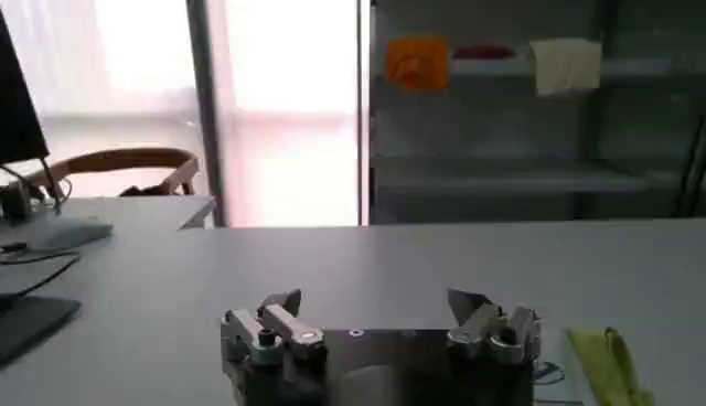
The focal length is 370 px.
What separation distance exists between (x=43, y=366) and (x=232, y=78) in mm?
1525

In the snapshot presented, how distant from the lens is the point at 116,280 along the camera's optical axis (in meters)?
0.446

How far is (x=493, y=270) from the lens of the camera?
0.466 m

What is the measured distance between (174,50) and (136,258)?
4.653 feet

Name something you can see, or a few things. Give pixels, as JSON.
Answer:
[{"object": "green fabric", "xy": [600, 365]}]

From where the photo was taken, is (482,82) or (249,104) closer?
(482,82)

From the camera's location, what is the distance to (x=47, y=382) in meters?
0.291

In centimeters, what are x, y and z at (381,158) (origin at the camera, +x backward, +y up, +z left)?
(-147.9, 20.0, -10.9)

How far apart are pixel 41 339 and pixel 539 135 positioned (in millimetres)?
1628

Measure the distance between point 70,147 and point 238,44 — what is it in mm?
963

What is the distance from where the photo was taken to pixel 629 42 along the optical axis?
1271mm

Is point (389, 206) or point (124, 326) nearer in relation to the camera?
point (124, 326)

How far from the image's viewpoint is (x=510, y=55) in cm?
116.8

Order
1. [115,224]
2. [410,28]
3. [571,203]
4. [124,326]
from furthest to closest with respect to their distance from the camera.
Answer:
1. [571,203]
2. [410,28]
3. [115,224]
4. [124,326]

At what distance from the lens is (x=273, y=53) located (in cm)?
158.8

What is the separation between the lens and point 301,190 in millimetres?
1769

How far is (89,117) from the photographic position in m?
1.684

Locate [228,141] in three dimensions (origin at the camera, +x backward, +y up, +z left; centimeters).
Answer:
(-171.0, 31.0, 59.0)
